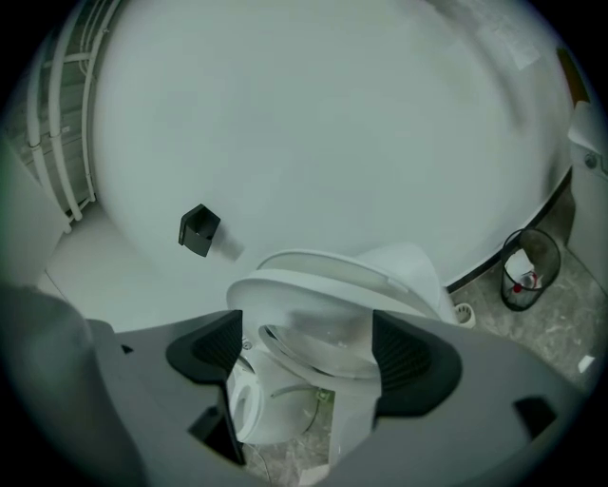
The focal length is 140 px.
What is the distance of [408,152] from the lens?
27.1 centimetres

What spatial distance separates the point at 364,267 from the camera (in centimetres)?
15.0

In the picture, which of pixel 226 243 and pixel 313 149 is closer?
pixel 313 149

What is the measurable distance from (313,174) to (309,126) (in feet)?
0.393

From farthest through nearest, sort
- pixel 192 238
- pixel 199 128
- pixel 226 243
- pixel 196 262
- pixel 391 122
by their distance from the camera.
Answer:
pixel 196 262 → pixel 226 243 → pixel 192 238 → pixel 199 128 → pixel 391 122

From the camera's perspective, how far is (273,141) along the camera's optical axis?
31.6cm

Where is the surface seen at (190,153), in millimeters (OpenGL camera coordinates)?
(-373, 291, -353)

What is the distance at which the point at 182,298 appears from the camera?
1.015m

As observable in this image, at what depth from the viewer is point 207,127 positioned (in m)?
0.303

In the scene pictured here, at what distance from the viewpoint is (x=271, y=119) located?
11.17 inches

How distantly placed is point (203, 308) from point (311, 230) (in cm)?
132.6

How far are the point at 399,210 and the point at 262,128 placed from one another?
43.0 centimetres

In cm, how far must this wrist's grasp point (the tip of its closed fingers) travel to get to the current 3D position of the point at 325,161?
34.2

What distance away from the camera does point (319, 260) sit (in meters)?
0.169

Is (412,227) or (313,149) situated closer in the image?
(313,149)

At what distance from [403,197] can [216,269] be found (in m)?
0.870

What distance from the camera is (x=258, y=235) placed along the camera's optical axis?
1.661ft

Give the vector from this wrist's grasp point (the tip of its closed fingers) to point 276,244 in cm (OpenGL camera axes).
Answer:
(-9.2, 4.3, -41.0)

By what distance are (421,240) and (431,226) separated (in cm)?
5.6

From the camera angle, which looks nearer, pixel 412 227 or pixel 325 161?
pixel 325 161

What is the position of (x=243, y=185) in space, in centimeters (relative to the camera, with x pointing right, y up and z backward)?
(-18.3, 17.3, -40.0)

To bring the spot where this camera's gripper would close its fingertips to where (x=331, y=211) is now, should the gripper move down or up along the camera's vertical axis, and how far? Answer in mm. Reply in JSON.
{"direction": "up", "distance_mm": 141}

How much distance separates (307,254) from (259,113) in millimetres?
367

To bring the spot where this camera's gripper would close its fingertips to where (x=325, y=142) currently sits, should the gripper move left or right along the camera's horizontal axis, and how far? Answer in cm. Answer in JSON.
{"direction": "right", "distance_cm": 5.8}

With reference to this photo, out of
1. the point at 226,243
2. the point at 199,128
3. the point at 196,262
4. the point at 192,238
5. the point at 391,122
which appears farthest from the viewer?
the point at 196,262

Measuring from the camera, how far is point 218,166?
1.227 feet

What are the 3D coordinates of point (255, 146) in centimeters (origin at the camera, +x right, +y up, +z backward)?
(-13.0, 25.2, -32.9)
